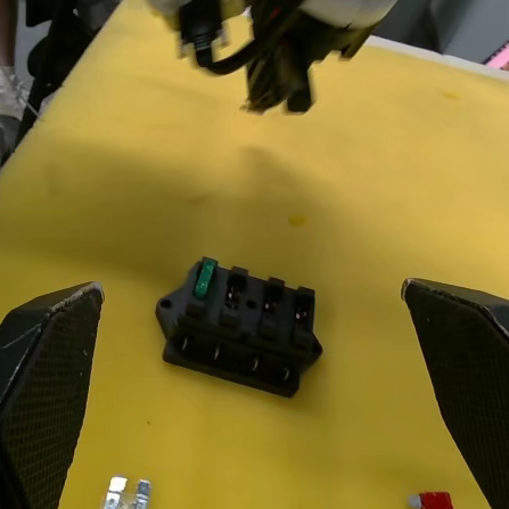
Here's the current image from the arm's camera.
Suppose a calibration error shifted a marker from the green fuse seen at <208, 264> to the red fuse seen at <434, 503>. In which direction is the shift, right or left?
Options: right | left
right
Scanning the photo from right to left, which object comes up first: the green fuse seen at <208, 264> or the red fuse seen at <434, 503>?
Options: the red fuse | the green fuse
the red fuse
